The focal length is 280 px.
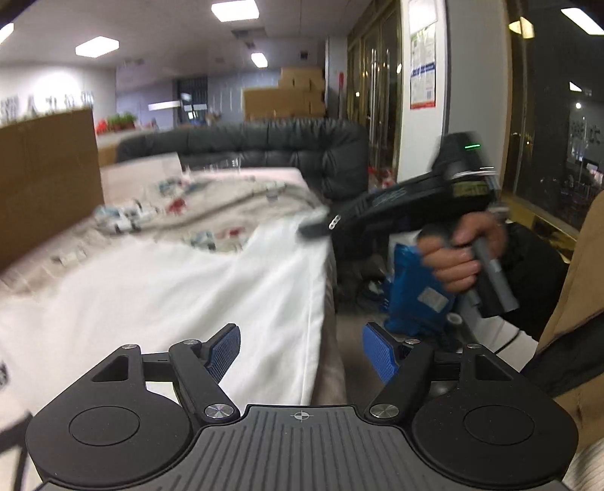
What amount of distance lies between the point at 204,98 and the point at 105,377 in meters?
5.81

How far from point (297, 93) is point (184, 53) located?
3.79m

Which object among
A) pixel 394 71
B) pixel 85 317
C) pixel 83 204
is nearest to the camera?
pixel 85 317

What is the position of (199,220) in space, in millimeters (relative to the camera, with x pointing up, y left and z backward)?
(64, 173, -435)

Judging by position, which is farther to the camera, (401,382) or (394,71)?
(394,71)

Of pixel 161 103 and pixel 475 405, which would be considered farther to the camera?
pixel 161 103

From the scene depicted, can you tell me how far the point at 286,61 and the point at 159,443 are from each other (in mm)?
5546

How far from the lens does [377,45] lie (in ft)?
8.12

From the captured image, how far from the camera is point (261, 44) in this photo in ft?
12.71

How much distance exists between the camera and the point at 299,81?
320.7 cm

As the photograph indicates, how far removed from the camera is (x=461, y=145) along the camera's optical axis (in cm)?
20.8

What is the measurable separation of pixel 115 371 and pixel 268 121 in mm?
1733

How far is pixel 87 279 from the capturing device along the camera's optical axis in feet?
0.89

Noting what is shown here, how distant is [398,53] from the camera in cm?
205.4

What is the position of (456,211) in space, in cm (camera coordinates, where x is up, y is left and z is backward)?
(4.1, -12.8, -21.3)

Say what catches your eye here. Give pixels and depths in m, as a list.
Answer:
- patterned beige bedcover (227, 204): 0.463 m
- white cotton garment (159, 287): 0.264 m

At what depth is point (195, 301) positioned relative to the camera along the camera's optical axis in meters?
0.25

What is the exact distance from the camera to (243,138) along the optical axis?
60.52 inches
